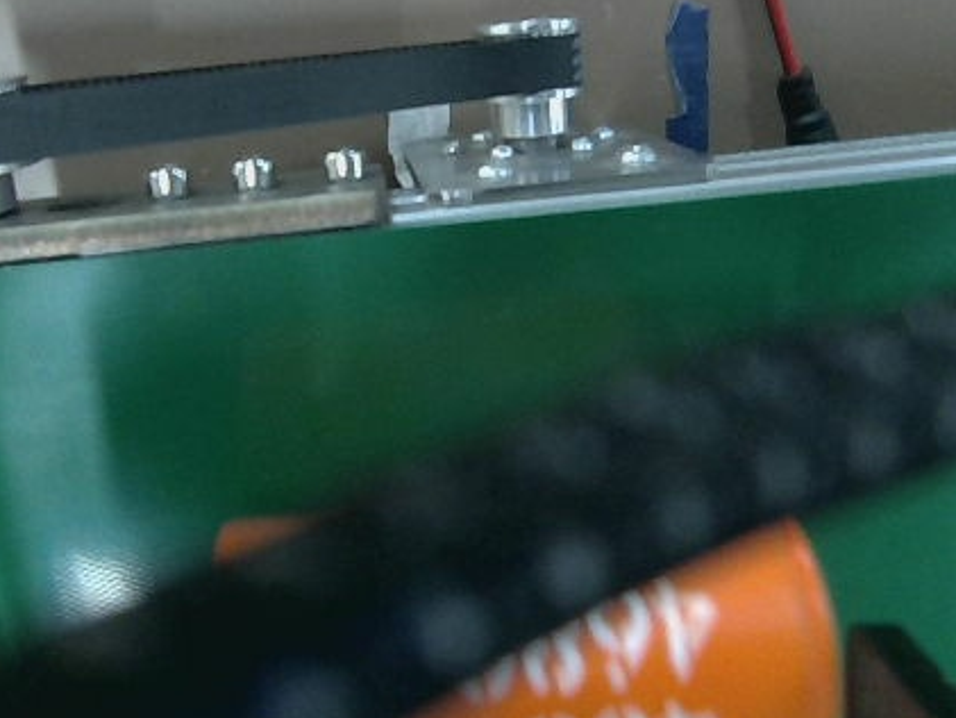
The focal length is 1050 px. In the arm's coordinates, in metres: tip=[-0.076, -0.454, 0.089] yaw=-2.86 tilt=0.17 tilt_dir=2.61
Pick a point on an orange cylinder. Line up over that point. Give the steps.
Orange cylinder: at (689, 694)
Going straight down, the gripper lands at: (516, 654)
Offset right in the image ~ 0.018 m
Offset up in the image ~ 0.006 m, after correcting for the viewing angle (in raw pixels, the point is below the landing spot)
Image right, in the arm's axes = (cos(yaw), sin(yaw)) = (cos(-2.86), sin(-2.86)) = (-0.961, -0.278)
Image up, in the arm's axes = (-sin(yaw), cos(yaw)) = (0.278, -0.961)
Move = offset right * image right + offset up * image up = 0.018 * (-0.961, -0.278) + 0.006 * (0.278, -0.961) = (-0.016, -0.011) m
Target = tip + move = (-0.076, -0.454) + (-0.016, -0.011) = (-0.092, -0.465) m
Length of the move = sqrt((-0.016)**2 + (-0.011)**2) = 0.019 m
Lined up to begin with (within 0.02 m)? 0.019 < 0.02, so yes
